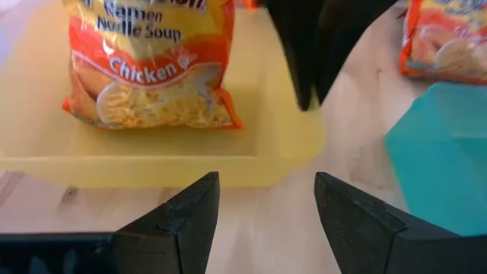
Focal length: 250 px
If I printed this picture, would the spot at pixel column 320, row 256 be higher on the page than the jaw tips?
No

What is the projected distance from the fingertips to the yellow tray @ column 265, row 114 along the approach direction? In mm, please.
135 mm

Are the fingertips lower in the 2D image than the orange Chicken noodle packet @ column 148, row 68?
Yes

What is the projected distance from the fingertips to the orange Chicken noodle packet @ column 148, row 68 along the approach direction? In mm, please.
69 mm

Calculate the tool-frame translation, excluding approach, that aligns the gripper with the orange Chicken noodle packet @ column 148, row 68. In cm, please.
Left: 7.3 cm; up: 4.4 cm

